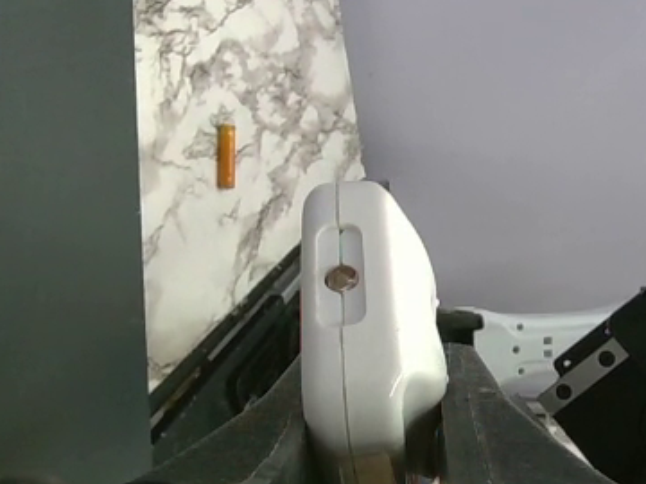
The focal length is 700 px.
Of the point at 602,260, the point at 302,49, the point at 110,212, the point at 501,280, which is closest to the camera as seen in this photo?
the point at 110,212

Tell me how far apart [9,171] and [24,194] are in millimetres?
10

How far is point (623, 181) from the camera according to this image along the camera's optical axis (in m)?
0.710

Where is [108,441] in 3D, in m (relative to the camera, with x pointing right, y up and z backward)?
(-0.091, -0.086, -0.313)

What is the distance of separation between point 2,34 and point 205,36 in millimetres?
224

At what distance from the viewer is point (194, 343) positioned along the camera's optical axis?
458 mm

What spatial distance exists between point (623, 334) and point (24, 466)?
8.77 inches

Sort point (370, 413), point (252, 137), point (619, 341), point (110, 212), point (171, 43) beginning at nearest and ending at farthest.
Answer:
point (370, 413), point (619, 341), point (110, 212), point (171, 43), point (252, 137)

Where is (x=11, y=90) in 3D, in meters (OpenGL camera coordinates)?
(-0.111, 0.054, -0.273)

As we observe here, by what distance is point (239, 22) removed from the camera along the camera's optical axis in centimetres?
52.8

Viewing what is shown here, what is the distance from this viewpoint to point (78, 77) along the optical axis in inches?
11.97

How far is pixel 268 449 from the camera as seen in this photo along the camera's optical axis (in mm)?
91

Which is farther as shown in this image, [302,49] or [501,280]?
[501,280]

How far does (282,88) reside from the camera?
59.3 centimetres

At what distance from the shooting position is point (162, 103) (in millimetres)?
437

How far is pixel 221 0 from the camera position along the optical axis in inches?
19.85

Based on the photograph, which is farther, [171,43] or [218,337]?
[218,337]

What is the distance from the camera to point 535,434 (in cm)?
9.2

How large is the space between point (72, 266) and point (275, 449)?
22.7 centimetres

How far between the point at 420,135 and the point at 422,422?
0.686m

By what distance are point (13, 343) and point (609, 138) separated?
0.611 meters

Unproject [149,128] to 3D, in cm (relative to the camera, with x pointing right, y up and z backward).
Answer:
(-9.7, 6.5, -42.2)

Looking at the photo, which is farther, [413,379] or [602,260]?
[602,260]
